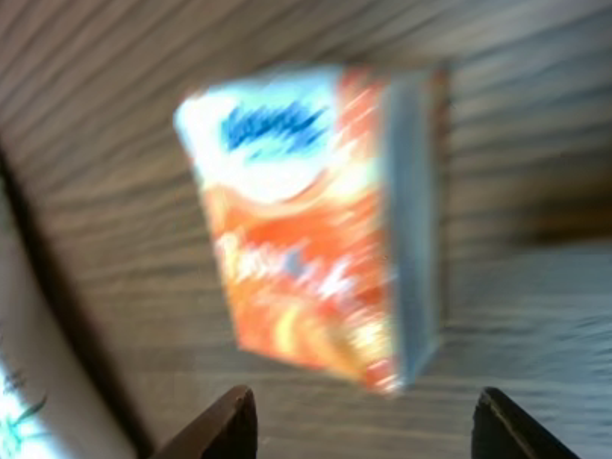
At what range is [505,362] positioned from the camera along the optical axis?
0.126 metres

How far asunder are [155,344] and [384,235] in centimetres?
14.2

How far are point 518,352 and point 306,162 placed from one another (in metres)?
0.075

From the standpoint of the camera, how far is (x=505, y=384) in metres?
0.129

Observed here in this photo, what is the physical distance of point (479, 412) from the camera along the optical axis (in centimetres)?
8.7

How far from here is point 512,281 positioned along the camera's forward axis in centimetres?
11.7

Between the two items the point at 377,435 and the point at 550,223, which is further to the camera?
the point at 377,435

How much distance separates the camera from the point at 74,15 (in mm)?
166

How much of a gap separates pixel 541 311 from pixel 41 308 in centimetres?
20.9

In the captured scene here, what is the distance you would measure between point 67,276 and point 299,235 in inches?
6.12

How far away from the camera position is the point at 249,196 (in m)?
0.115

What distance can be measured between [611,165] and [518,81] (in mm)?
27

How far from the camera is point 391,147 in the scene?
0.098 meters

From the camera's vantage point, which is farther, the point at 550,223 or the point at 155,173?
the point at 155,173

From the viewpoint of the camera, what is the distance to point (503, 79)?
0.103 metres

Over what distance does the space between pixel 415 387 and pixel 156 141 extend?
0.372 feet

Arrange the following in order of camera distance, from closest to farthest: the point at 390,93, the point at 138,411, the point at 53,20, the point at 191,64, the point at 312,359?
the point at 390,93
the point at 312,359
the point at 191,64
the point at 53,20
the point at 138,411

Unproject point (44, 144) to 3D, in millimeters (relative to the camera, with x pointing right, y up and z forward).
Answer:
(-99, 32, 200)

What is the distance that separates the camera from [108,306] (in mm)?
219

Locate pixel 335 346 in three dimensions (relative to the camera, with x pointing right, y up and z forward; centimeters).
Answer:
(0.7, -2.8, 11.8)

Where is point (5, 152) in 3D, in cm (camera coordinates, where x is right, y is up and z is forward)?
(-12.2, 3.2, 21.5)

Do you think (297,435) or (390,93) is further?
(297,435)

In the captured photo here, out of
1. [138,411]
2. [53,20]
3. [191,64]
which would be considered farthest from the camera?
[138,411]
